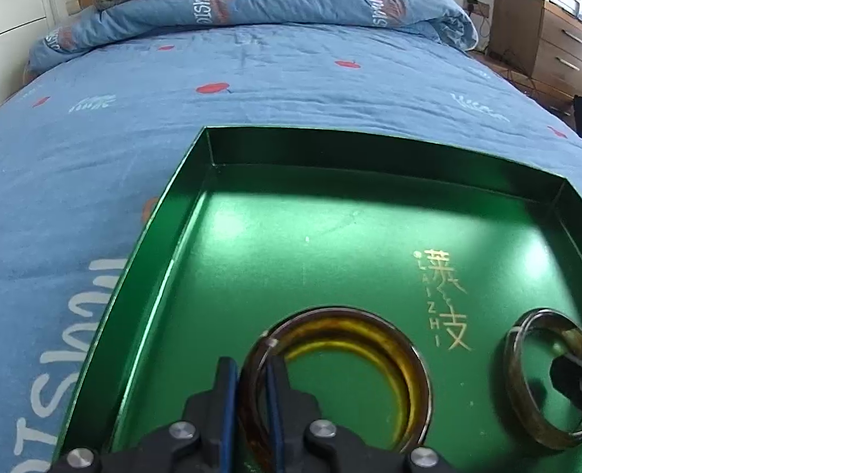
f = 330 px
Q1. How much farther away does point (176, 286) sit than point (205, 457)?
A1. 94 millimetres

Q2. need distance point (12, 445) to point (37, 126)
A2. 449 millimetres

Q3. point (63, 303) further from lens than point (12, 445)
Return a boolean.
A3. true

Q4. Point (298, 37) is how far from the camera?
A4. 685 millimetres

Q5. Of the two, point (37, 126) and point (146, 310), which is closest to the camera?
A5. point (146, 310)

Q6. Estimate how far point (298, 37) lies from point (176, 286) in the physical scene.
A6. 730 millimetres

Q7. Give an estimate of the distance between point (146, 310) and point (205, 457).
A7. 89 millimetres

